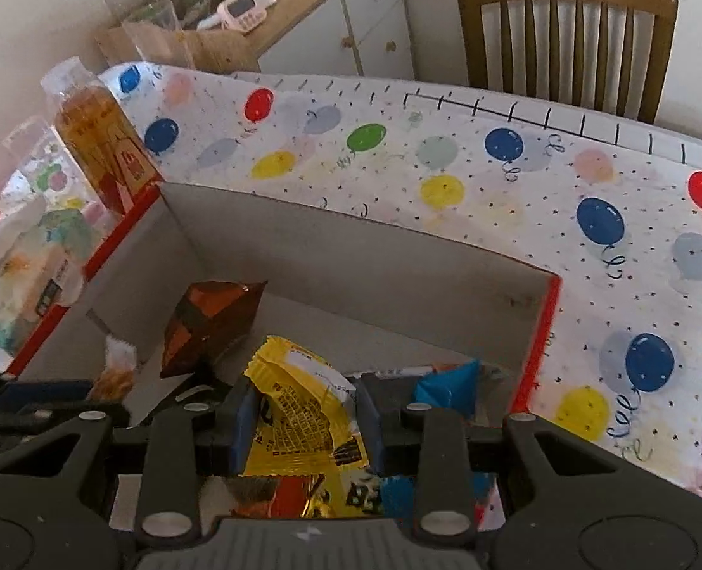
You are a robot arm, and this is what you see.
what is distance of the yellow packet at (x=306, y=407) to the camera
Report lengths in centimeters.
13.3
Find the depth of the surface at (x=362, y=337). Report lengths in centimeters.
32.6
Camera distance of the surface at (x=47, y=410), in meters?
0.144
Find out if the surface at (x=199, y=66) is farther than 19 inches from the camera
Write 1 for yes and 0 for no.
1
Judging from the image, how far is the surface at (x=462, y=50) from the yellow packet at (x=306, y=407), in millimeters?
1129
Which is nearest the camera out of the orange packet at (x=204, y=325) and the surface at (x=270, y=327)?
orange packet at (x=204, y=325)
